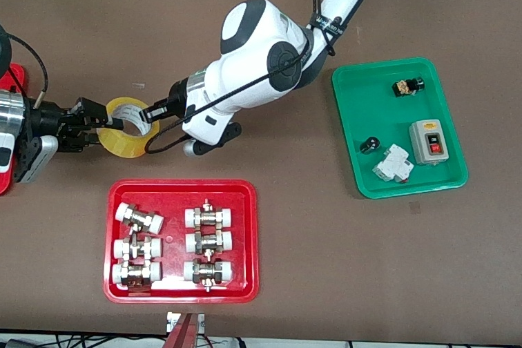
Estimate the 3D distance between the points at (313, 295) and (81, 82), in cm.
74.7
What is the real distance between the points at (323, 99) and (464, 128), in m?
0.34
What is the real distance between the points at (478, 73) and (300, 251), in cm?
65.7
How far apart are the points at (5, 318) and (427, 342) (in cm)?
90.5
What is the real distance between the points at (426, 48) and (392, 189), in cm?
39.7
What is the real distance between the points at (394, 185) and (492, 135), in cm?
28.9
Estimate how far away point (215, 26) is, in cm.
120.5
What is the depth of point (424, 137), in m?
1.05
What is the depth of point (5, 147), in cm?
71.2
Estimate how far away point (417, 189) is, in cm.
104.1
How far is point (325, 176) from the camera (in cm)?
107.1
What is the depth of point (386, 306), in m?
0.98
